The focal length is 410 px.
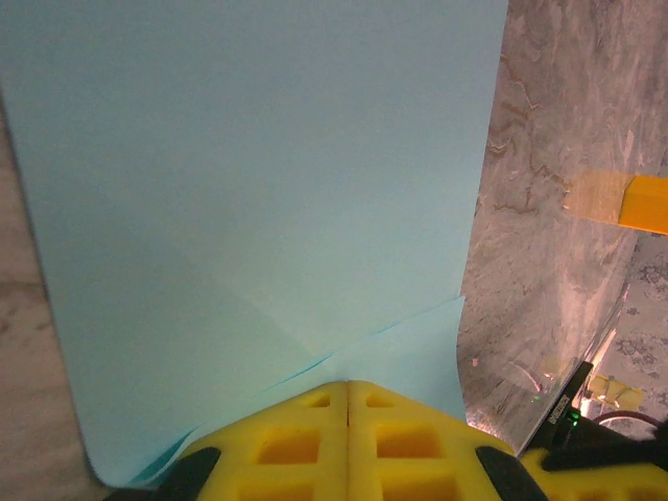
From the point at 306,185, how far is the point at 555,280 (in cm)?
20.1

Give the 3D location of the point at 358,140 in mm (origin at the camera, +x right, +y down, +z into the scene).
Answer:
(4, -20, 76)

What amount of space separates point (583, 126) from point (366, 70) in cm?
15.6

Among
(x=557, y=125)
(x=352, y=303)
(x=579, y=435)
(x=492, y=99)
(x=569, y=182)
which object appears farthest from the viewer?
(x=579, y=435)

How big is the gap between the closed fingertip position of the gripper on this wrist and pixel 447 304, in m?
0.049

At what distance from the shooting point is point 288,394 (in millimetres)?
81

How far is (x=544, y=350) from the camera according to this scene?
253 mm

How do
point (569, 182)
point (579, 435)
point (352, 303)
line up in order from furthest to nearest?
point (579, 435)
point (569, 182)
point (352, 303)

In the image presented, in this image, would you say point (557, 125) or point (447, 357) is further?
point (557, 125)

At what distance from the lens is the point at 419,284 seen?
108 mm

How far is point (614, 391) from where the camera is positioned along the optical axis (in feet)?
1.570

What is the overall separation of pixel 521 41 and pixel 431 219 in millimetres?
59

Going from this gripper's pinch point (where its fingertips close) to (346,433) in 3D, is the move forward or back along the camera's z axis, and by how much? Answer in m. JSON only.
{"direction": "back", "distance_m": 0.025}

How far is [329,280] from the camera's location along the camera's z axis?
0.081 meters

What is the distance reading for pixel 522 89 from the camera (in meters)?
0.123

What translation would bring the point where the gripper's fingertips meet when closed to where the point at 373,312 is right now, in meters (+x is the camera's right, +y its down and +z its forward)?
(0.007, -0.021, 0.003)

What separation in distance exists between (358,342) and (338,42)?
0.203ft

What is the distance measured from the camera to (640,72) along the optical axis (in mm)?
239

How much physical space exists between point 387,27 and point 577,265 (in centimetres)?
23.9

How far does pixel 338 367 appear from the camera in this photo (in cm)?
9.1

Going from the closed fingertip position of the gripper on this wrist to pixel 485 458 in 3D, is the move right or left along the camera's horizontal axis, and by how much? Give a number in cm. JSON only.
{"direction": "right", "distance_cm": 2.0}

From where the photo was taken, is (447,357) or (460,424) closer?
(460,424)

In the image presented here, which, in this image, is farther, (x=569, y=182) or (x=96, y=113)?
(x=569, y=182)

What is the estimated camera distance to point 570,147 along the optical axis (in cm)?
17.6

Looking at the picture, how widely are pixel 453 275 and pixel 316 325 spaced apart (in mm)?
57

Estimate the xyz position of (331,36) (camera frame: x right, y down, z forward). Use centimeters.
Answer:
(-0.1, -3.4, 6.4)

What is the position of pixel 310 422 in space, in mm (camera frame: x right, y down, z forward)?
(-5, 30, 72)
